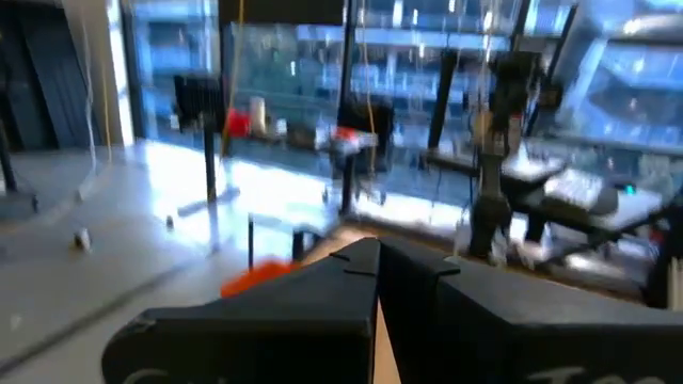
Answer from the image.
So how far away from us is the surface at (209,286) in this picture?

That's 190.3 cm.

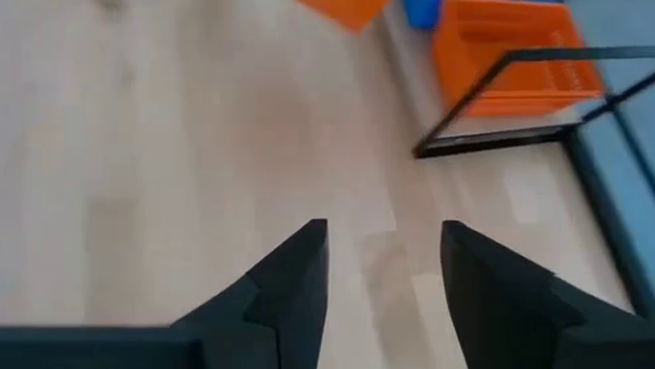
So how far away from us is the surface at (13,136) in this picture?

That's 38.8 cm.

